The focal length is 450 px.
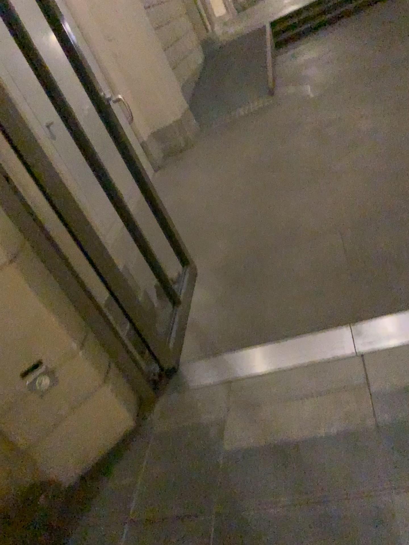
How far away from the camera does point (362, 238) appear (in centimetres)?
220

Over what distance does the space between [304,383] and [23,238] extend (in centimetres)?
109

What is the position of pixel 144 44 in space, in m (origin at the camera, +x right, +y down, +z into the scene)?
(-0.60, -2.29, 4.66)

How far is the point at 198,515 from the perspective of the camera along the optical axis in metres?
1.36

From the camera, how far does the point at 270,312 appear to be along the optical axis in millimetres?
2021

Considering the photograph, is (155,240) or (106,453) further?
(155,240)

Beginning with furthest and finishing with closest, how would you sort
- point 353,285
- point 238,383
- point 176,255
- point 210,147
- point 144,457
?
1. point 210,147
2. point 176,255
3. point 353,285
4. point 238,383
5. point 144,457

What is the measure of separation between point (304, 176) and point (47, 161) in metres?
2.01

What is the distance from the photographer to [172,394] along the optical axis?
6.08 feet

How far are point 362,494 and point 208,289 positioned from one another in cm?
136

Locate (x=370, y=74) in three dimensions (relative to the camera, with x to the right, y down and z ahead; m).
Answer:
(1.70, -1.95, 4.58)

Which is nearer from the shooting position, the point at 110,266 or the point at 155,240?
the point at 110,266

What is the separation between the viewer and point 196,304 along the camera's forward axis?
234 centimetres

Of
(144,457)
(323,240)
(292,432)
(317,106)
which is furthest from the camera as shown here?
(317,106)

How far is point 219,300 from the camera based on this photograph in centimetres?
229

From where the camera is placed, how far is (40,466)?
1.61 m

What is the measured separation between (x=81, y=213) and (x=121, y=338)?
0.59 m

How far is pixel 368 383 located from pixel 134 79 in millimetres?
4104

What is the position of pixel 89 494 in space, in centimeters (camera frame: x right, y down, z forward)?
(-41, 81, 161)

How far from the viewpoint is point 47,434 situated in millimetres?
1602

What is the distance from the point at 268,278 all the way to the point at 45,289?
1124mm

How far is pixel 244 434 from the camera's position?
1.53m

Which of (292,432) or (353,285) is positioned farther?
(353,285)
